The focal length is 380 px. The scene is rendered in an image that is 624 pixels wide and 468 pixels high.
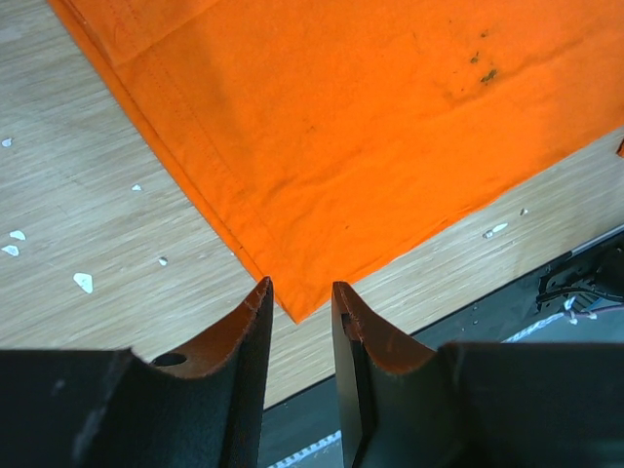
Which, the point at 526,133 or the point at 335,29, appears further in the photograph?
the point at 526,133

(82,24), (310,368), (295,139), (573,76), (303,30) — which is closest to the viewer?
(82,24)

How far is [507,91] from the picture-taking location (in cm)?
27.2

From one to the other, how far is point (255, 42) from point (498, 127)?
0.20 m

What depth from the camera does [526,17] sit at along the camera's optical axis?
0.24m

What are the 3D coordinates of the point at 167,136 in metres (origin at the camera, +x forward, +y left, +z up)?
(0.202, 0.077, 0.053)

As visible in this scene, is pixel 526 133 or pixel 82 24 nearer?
pixel 82 24

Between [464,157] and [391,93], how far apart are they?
9.1 cm

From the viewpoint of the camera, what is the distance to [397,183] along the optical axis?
281 millimetres

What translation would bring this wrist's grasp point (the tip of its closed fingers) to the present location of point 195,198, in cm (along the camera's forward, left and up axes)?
(7.9, 6.7, 4.1)

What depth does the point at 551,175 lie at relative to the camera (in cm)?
35.0

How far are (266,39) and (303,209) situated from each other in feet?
0.35

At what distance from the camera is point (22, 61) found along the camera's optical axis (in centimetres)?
16.5

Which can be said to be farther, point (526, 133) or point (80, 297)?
point (526, 133)

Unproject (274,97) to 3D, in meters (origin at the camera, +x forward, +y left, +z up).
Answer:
(0.213, 0.021, 0.077)

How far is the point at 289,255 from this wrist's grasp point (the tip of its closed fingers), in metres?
0.13

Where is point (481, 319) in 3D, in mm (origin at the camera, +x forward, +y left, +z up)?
(444, -196, -97)

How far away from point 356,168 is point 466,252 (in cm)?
17.0

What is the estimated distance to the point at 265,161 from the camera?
0.23 m

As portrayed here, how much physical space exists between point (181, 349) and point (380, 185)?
0.22 meters

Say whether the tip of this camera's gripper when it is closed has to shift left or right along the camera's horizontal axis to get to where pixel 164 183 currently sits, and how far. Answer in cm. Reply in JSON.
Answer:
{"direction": "left", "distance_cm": 8.1}

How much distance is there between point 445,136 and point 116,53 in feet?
0.69

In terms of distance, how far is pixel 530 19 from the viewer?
247 mm

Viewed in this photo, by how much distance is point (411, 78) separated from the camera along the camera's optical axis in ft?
0.78

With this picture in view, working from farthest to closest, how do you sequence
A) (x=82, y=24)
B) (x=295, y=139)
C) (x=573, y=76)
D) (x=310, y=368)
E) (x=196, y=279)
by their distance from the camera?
(x=310, y=368) > (x=573, y=76) > (x=196, y=279) > (x=295, y=139) > (x=82, y=24)

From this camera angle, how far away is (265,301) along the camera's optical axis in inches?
4.68

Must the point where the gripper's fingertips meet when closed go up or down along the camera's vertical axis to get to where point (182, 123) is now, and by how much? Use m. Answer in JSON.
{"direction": "up", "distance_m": 0.078}
